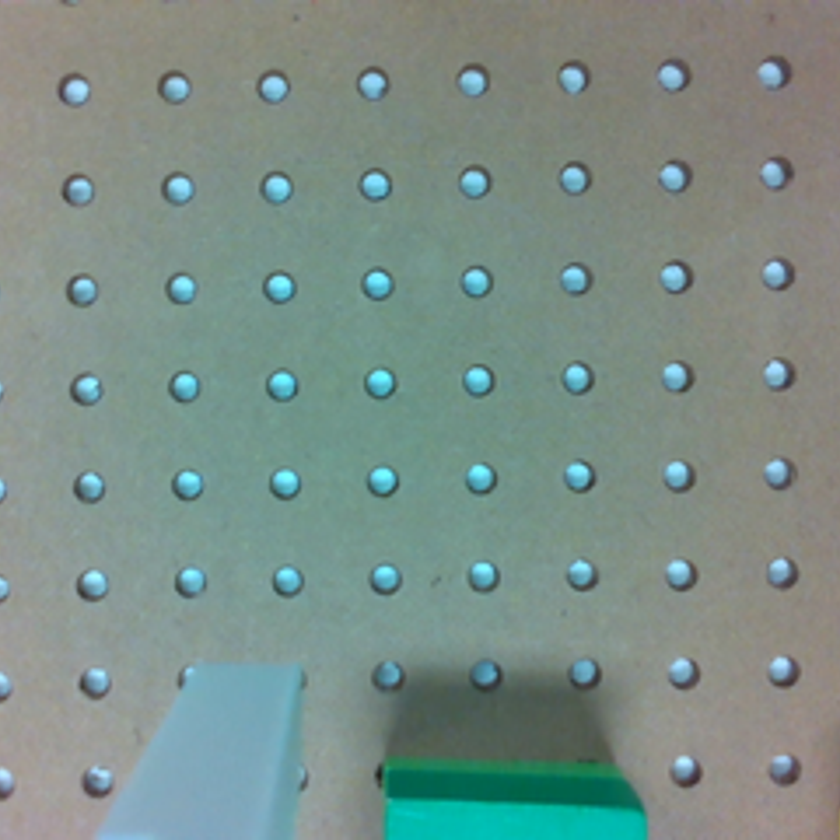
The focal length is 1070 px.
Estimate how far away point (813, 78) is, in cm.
27.3
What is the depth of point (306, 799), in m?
0.276
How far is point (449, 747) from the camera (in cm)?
27.6
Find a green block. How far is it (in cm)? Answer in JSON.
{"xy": [502, 799], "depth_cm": 24.9}
